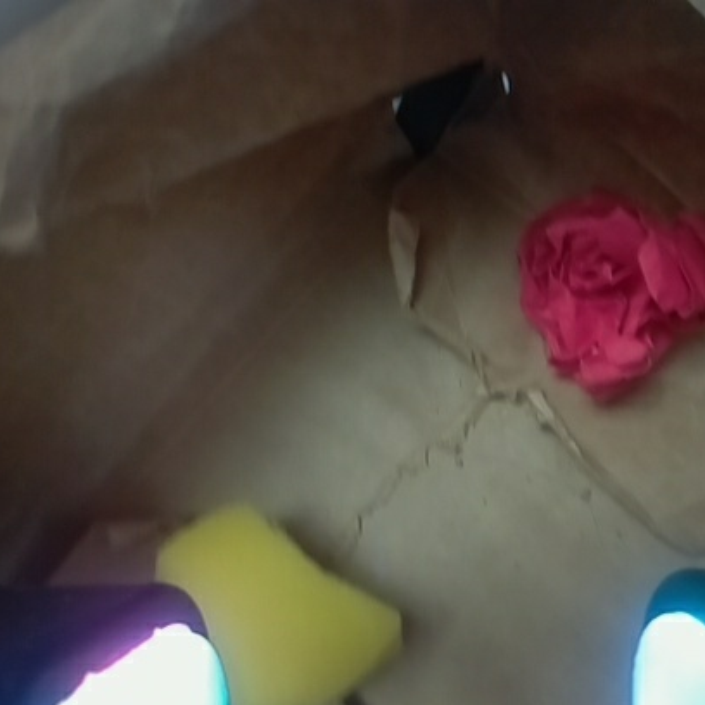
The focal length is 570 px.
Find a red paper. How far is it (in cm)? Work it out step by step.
Position in the image: (619, 284)
Endpoints: (544, 338), (689, 212)
Size in pixels = √((689 - 544)² + (338 - 212)²) = 192 px
Real size ≈ 5.6 cm
Depth = focal length · real size / size in pixels = 570 · 5.6 / 192 = 16.6 cm
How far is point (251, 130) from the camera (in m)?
0.138
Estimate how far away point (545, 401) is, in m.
0.193
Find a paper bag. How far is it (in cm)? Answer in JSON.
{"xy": [146, 258], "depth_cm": 16.2}
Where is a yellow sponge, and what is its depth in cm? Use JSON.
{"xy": [279, 610], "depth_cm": 14.7}
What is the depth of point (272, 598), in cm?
14.8
